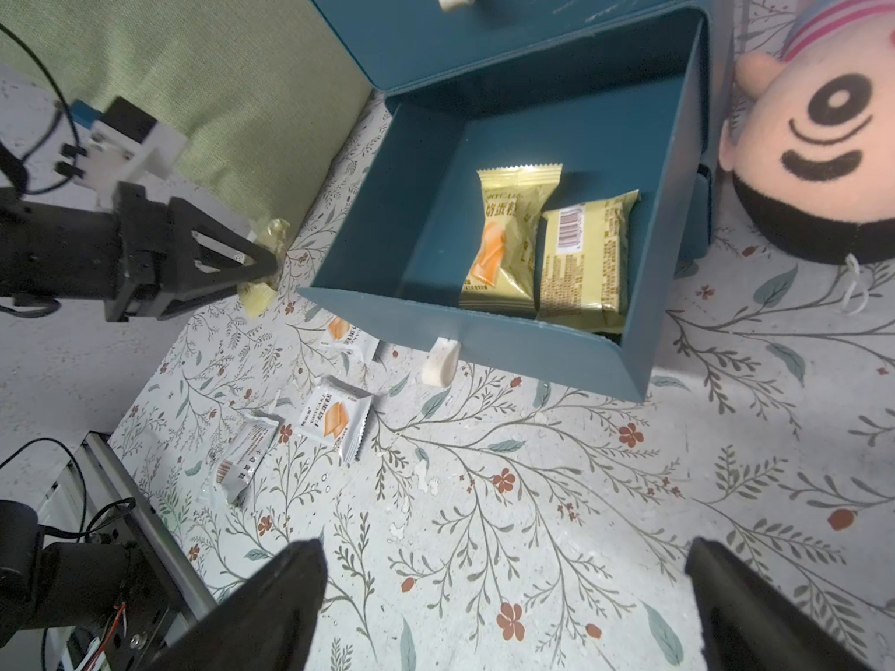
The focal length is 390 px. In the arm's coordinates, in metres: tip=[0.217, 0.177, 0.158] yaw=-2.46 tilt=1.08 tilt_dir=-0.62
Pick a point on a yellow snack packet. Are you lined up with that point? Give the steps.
Yellow snack packet: at (585, 229)
Going straight down, the gripper lands at: (631, 585)
Error right in the image ≈ 0.017 m (as if seen from straight overhead; perspective puts the point's pixel left of the landing spot)
Error up in the image ≈ 0.153 m
Image right, in the arm's axes = (cos(yaw), sin(yaw)) = (cos(-2.46), sin(-2.46)) = (-0.777, -0.630)
Image up, in the arm's axes = (-sin(yaw), cos(yaw)) = (0.630, -0.777)
Move = error right · image right + error up · image up = 0.017 · (-0.777, -0.630) + 0.153 · (0.630, -0.777) = (0.083, -0.130) m
Target = tip + move = (0.217, 0.177) + (0.083, -0.130) = (0.300, 0.047) m
Length of the move = √(0.083² + (-0.130)²) = 0.154 m
Lined up (within 0.02 m)? 0.154 ≥ 0.02, so no
